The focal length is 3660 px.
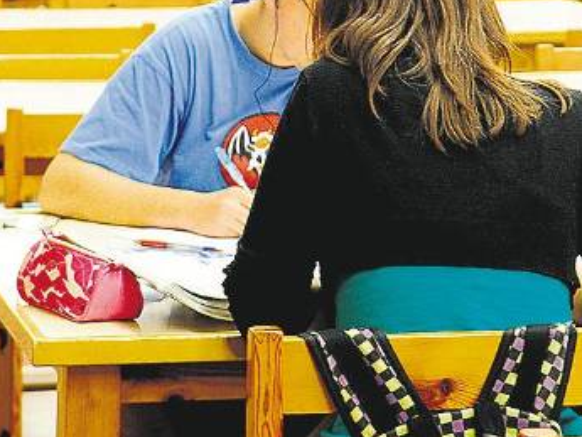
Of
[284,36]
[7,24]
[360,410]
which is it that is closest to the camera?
[360,410]

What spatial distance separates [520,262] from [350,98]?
0.76 ft

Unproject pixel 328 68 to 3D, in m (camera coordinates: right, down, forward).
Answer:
(0.04, -0.15, 3.65)

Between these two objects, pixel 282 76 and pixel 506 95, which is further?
pixel 282 76

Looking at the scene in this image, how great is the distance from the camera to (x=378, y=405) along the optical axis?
3.34 m

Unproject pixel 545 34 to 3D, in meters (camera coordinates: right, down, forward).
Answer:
(0.58, -0.42, 8.36)

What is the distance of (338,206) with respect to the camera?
3616mm

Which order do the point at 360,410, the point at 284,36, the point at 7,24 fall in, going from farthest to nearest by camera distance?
the point at 7,24 → the point at 284,36 → the point at 360,410

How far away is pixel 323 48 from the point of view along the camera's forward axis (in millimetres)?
3753

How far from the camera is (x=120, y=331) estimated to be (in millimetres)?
3658

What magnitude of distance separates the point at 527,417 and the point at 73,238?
1.01m

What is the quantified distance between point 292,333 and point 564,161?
33 cm

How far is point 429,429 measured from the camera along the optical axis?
11.0 ft

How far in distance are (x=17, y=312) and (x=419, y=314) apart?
0.45 metres

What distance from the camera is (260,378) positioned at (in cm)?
326

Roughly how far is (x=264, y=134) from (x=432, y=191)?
4.24ft

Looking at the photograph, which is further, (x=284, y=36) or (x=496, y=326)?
(x=284, y=36)

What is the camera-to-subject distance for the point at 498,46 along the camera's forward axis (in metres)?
3.77

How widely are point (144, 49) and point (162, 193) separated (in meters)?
0.37

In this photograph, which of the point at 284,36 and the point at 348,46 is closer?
the point at 348,46

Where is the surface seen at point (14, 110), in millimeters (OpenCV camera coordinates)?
(-398, -155, 5268)

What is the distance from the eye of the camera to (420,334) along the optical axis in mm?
3311

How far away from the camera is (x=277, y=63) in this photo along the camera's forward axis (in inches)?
190
